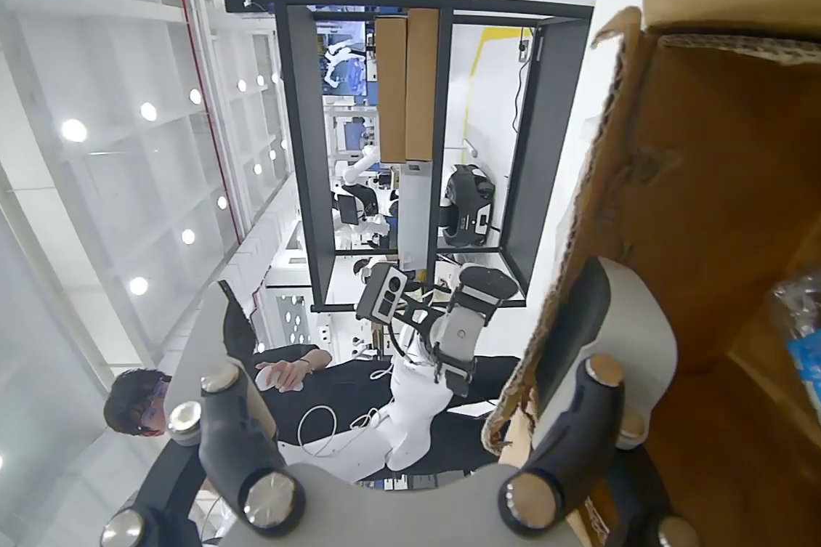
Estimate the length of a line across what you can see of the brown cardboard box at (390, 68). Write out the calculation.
Physical span: about 29.1 cm
Opposite edges: (390, 17), (390, 162)
Span in the image = 162 - 17 = 145 px
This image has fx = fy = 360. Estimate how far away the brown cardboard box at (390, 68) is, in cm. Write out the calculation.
Depth = focal length * physical span / span in the image = 360 * 29.1 / 145 = 72.2 cm
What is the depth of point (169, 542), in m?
0.061
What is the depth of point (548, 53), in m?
0.936
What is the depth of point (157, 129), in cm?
382.9
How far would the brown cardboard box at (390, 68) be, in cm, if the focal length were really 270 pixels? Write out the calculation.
Depth = focal length * physical span / span in the image = 270 * 29.1 / 145 = 54.2 cm
